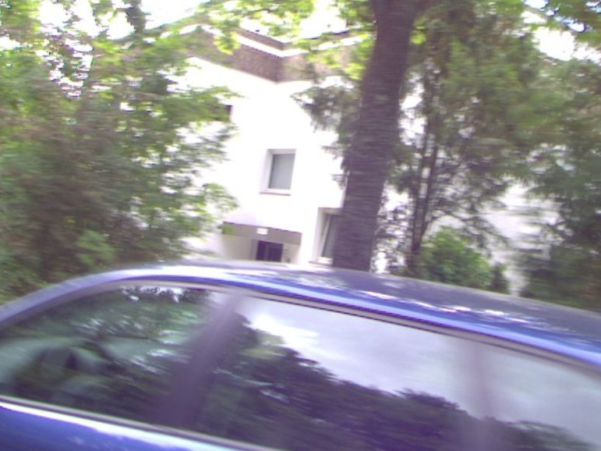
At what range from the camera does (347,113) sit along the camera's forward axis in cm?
1203

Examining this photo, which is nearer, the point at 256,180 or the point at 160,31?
the point at 160,31

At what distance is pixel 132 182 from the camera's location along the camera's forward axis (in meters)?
5.81

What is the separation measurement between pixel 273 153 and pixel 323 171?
8.46ft

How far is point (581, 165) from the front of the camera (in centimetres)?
426

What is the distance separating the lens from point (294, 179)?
2011 cm

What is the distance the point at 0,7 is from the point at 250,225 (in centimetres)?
1166

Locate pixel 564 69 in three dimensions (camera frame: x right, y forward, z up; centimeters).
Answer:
(160, 465, 90)

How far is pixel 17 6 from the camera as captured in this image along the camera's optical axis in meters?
8.69

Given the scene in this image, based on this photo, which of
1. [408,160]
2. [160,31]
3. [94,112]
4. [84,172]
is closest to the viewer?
[94,112]

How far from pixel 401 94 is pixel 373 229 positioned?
3.47 ft

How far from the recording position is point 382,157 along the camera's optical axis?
19.6ft

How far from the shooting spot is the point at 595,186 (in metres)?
4.18

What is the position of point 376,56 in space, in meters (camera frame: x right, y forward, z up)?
(0.60, 6.11, 1.28)

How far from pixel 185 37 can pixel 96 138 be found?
10.7 ft

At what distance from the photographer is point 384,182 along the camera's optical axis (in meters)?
5.93

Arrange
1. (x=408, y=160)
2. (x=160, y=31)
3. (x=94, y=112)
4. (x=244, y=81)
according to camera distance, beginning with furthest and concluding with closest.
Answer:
(x=244, y=81), (x=408, y=160), (x=160, y=31), (x=94, y=112)

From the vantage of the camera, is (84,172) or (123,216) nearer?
(123,216)

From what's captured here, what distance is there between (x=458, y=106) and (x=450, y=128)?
0.30 metres

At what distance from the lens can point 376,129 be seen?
5.96 meters

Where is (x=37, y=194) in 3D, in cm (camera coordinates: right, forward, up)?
(-184, 540, 21)

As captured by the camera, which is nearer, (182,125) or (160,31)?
(182,125)

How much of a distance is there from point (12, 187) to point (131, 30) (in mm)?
2931
